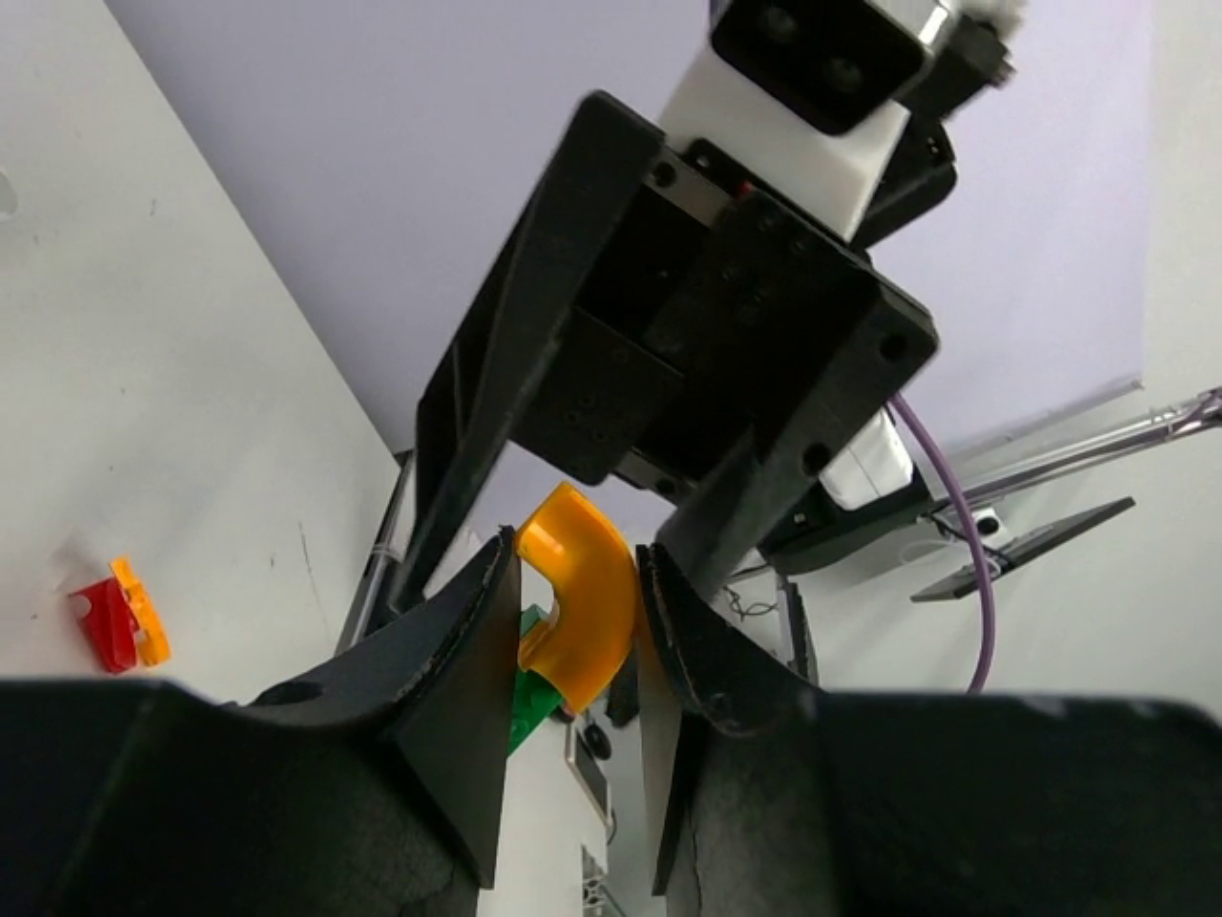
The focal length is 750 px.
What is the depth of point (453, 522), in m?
0.164
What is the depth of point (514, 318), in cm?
16.9
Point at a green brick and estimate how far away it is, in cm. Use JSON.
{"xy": [527, 703], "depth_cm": 14.0}
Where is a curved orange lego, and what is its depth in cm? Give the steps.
Position in the image: (579, 608)
Opposite edges: (576, 487), (580, 713)
Size in the image = sqrt((580 - 576)^2 + (713 - 487)^2) = 226 px
Real size: about 4.2 cm
Depth = focal length * real size / size in the image = 750 * 4.2 / 226 = 13.9 cm
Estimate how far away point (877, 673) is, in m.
1.125
